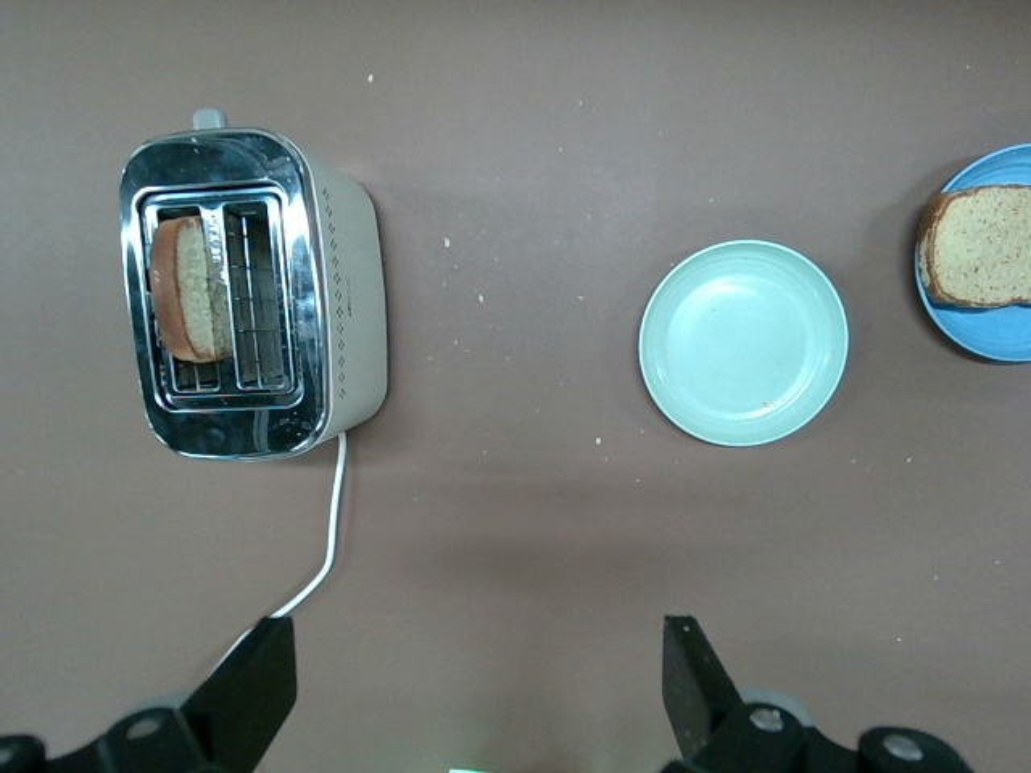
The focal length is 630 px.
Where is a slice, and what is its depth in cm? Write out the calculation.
Location: (975, 229)
Opposite edges: (974, 189), (974, 306)
Apparent span = 306 - 189 = 117 px
Actual span ≈ 10.5 cm
Depth = focal length * actual span / apparent span = 630 * 10.5 / 117 = 56.5 cm
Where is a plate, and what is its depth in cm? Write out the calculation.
Location: (743, 345)
Opposite edges: (640, 343), (848, 343)
Apparent span = 848 - 640 = 208 px
Actual span ≈ 19.6 cm
Depth = focal length * actual span / apparent span = 630 * 19.6 / 208 = 59.4 cm
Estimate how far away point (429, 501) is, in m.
0.661
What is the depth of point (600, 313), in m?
0.625
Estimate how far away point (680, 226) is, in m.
0.610
